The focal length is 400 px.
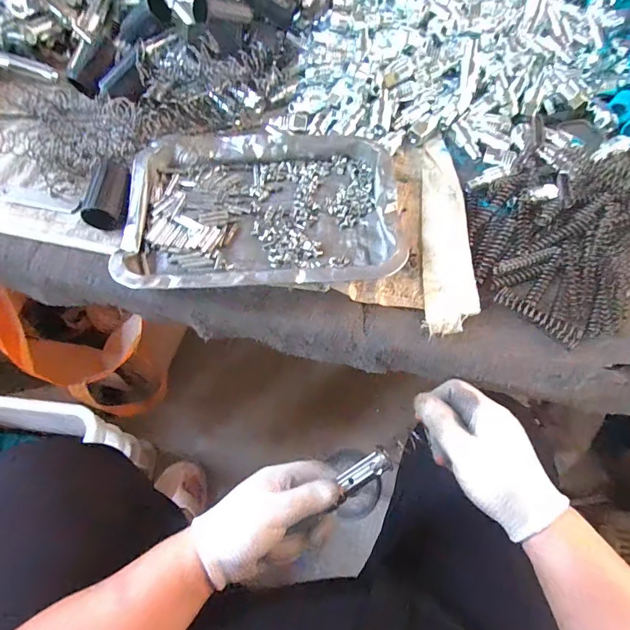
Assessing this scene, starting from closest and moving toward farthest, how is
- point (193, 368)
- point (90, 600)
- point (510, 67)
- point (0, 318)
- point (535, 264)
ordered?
point (90, 600) → point (535, 264) → point (510, 67) → point (0, 318) → point (193, 368)

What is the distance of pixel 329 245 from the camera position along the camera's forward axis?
38.0 centimetres

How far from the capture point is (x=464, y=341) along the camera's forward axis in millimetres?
342

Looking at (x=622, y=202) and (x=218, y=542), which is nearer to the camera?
(x=218, y=542)

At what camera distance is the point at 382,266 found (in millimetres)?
331

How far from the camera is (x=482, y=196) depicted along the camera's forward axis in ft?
1.34

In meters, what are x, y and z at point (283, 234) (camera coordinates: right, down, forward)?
(-0.031, -0.079, 0.388)

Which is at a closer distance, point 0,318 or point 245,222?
point 245,222

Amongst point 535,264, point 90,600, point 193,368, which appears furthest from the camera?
point 193,368

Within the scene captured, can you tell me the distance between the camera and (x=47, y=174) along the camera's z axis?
42.0 centimetres

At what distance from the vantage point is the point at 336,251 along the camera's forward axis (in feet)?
1.23

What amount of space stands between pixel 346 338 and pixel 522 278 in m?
0.17

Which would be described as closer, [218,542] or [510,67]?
[218,542]

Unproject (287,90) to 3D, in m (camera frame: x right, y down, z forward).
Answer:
(-0.033, -0.270, 0.479)

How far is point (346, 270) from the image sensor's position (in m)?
0.33

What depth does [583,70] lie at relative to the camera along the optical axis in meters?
0.49

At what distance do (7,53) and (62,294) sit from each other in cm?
34.1

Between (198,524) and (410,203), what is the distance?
14.18 inches

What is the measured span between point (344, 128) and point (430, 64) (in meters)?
0.13

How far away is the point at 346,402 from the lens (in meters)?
0.91

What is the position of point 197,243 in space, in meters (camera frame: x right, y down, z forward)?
(-0.110, -0.067, 0.375)

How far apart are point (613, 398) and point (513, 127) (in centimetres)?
31.7

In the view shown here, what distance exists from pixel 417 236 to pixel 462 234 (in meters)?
0.04
